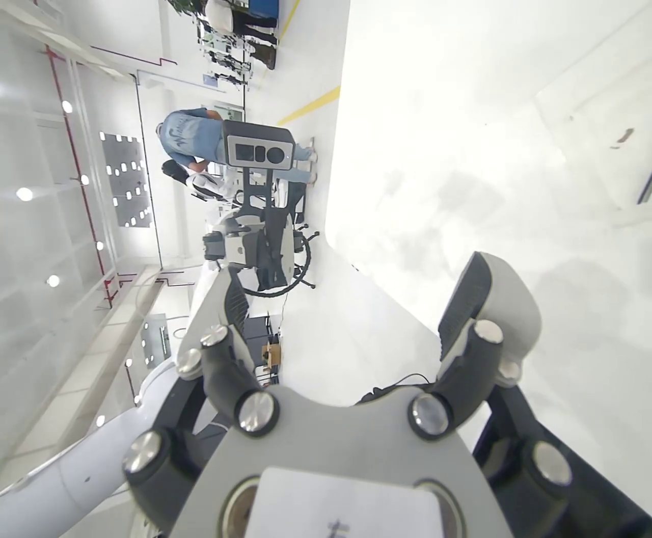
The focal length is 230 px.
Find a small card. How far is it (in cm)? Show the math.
Position in the image: (295, 503)
Edge pixels: (254, 502), (438, 502)
Apparent span = 438 − 254 = 184 px
Real span ≈ 3.5 cm
Distance from the camera = focal length × real span ÷ apparent span = 230 × 3.5 ÷ 184 = 4.4 cm
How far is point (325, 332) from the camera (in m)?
2.37
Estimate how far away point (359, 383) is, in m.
1.77
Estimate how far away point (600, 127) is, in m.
0.14
